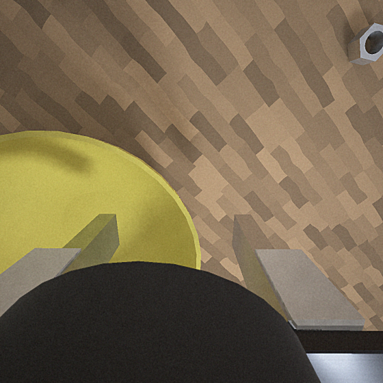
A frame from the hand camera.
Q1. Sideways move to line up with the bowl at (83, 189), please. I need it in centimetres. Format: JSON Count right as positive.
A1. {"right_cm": -7.7}

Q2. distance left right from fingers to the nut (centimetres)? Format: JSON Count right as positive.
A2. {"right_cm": 12.1}

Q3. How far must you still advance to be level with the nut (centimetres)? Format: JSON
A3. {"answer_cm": 3.6}

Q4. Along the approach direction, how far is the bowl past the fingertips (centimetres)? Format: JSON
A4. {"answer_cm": 3.6}

